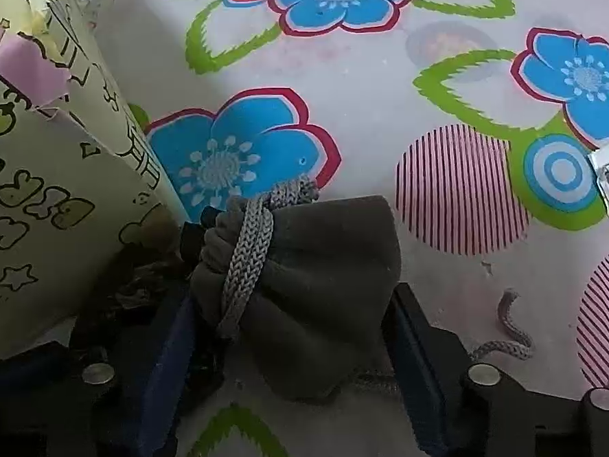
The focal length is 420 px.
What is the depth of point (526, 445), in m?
0.053
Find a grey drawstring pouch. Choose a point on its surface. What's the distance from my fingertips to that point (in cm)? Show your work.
Where the fingertips would meet: at (295, 302), depth ≈ 12.9 cm
Grey drawstring pouch: at (307, 317), depth ≈ 10.2 cm
Forward = object depth − fingertip depth = 10.2 − 12.9 = -2.7 cm
Right of the fingertips ≈ 0.3 cm
Down from the fingertips ≈ -0.4 cm
Distance = √(forward² + right² + down²) = √((-2.7)² + 0.3² + (-0.4)²) = 2.7 cm
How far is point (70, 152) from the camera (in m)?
0.092
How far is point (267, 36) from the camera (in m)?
0.208
